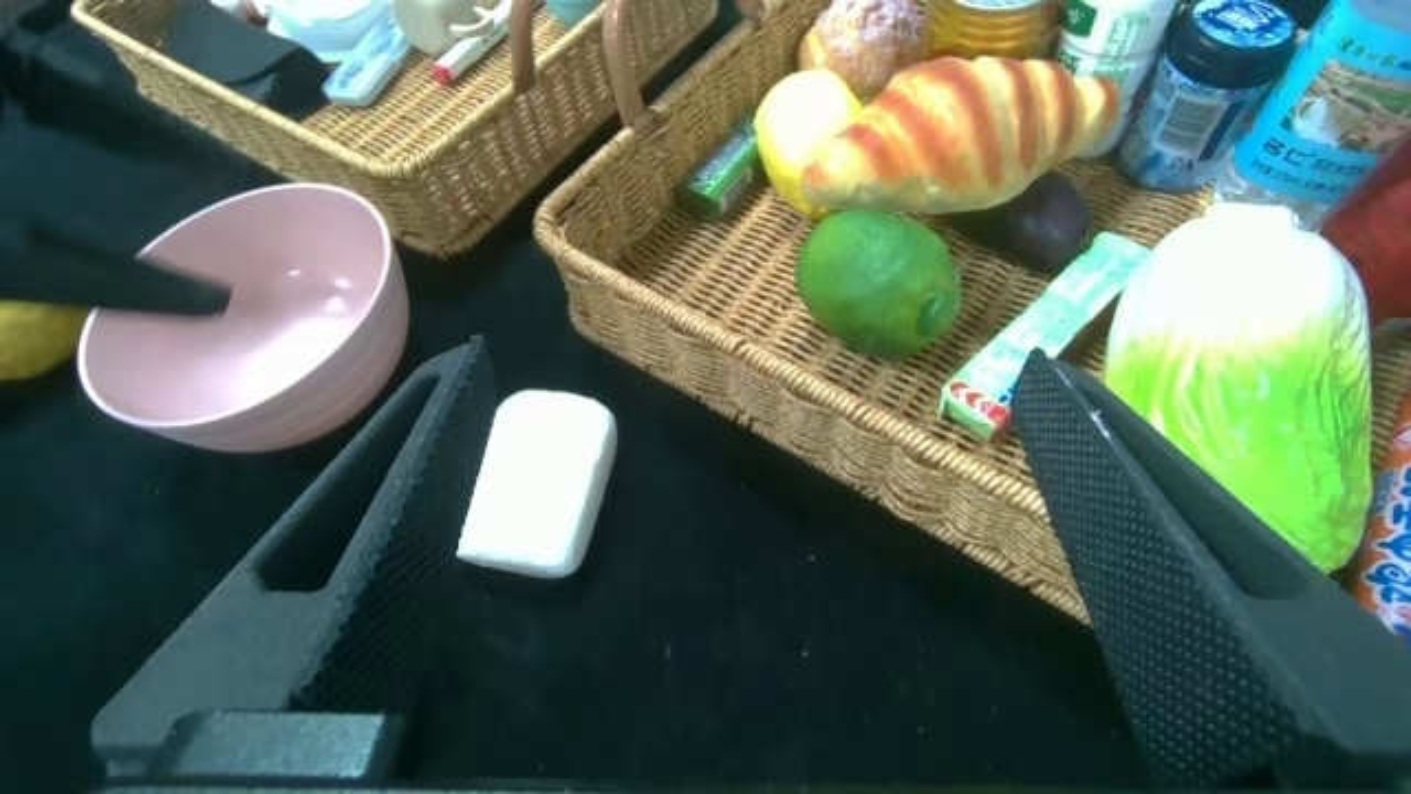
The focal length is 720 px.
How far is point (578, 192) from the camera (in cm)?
35.9
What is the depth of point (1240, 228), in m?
0.284
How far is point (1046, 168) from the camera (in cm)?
33.1
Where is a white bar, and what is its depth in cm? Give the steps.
Pixel: (541, 479)
Edge pixels: (516, 572), (566, 393)
Size in the image = sqrt((566 - 516)**2 + (572 - 393)**2) = 186 px
Physical size ~ 8.6 cm
Distance = focal length * physical size / size in the image = 720 * 8.6 / 186 = 33.3 cm
